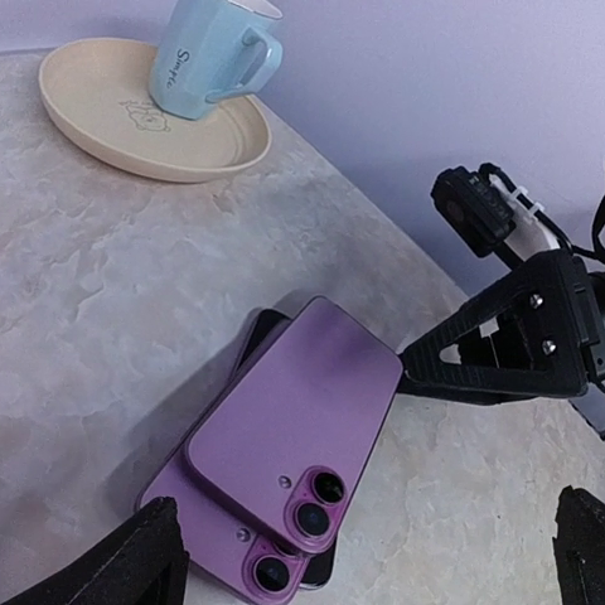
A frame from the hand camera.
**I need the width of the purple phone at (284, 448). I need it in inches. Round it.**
3 in

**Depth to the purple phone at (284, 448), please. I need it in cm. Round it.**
18 cm

